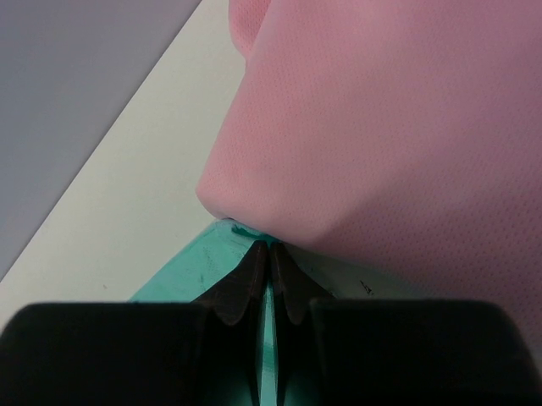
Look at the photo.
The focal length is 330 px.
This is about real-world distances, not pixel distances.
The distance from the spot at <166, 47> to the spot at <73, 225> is 158 millimetres.
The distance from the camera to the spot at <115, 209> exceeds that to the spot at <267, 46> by 95 millimetres.
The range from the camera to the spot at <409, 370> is 29 millimetres.
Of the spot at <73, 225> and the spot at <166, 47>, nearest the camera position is the spot at <166, 47>.
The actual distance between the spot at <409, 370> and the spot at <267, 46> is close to 129 millimetres.
